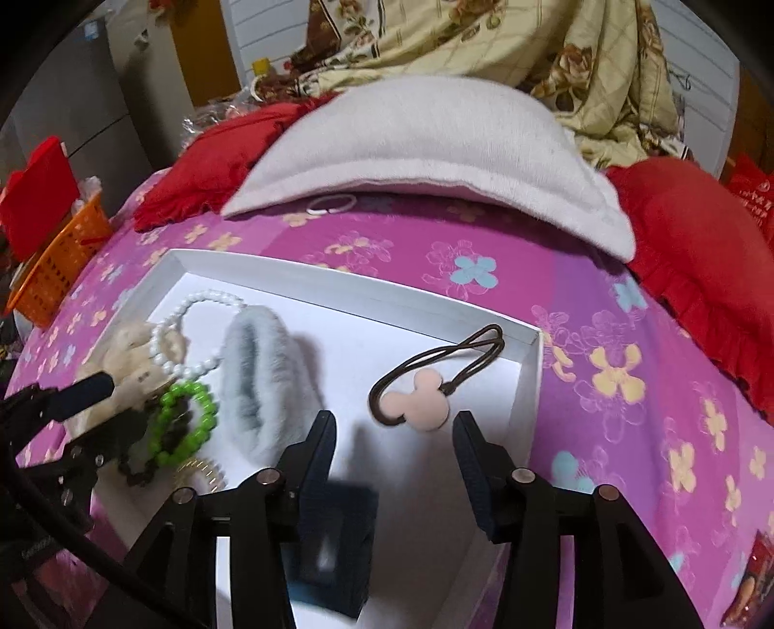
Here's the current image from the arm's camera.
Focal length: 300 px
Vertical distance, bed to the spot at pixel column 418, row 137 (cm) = 8
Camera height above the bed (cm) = 15
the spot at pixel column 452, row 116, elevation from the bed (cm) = 9
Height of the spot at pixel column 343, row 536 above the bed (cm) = 3
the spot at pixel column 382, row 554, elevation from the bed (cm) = 0
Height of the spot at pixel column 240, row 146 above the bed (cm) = 7
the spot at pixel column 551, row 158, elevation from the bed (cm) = 7
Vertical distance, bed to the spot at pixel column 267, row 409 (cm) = 4
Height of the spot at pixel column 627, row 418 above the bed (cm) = 0
